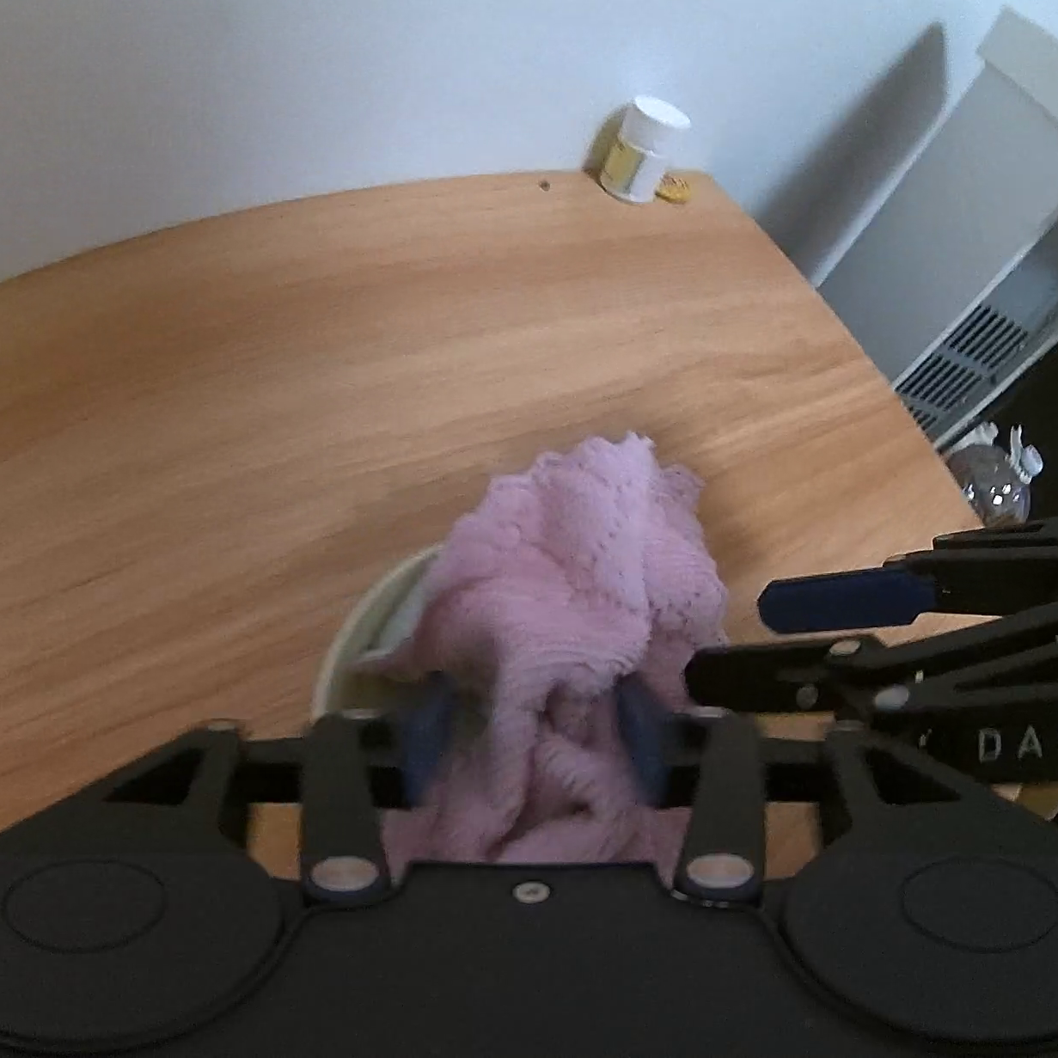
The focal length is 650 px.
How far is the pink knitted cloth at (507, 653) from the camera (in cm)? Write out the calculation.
Physical size: about 7.4 cm
Endpoints: (395, 654), (693, 653)
Apparent size = sqrt((693 - 395)^2 + (654 - 653)^2) = 298 px
Distance from the camera = focal length * physical size / apparent size = 650 * 7.4 / 298 = 16.1 cm
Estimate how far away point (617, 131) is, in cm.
37.5
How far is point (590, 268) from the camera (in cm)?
34.6
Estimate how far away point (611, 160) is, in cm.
37.2
